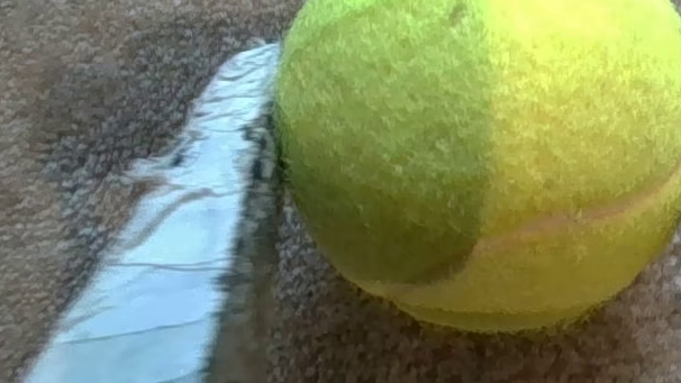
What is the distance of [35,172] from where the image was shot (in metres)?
0.174

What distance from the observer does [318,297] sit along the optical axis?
0.163m

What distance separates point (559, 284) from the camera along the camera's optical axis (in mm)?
94

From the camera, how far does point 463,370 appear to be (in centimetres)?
15.7

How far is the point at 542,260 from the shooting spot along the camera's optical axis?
0.289 feet

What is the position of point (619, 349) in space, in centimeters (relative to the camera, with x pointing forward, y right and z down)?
(14.9, 5.8, 3.3)

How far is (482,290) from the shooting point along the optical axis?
0.315 ft

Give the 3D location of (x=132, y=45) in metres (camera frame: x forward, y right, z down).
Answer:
(0.165, -0.046, -0.033)

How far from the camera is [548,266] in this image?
0.090 meters

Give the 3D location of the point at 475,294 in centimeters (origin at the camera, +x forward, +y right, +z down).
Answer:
(9.7, 1.8, 1.4)

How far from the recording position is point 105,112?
0.552 feet

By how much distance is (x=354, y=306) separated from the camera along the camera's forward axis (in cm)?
15.9
